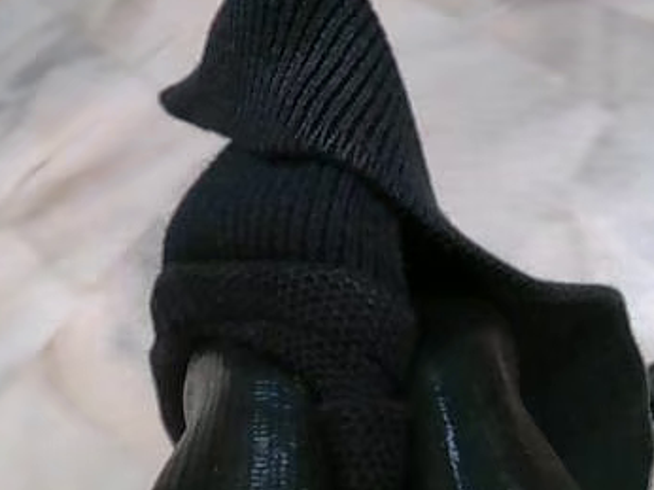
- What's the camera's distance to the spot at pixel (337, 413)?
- Roughly 6.7 centimetres from the viewpoint.
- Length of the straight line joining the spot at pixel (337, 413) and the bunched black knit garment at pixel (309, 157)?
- Estimated: 2.9 centimetres.
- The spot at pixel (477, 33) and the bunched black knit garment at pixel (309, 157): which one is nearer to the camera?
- The bunched black knit garment at pixel (309, 157).
